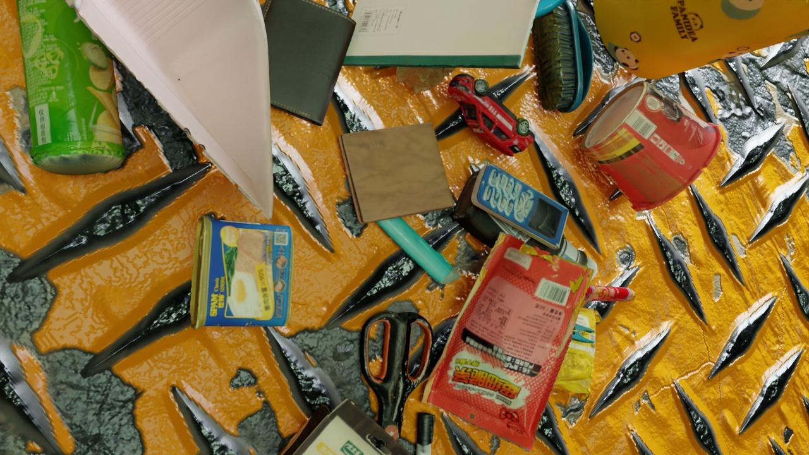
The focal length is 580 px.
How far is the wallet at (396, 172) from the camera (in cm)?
63.1
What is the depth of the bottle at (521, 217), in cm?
68.9
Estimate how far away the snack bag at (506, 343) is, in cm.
62.2
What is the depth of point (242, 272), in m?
0.51
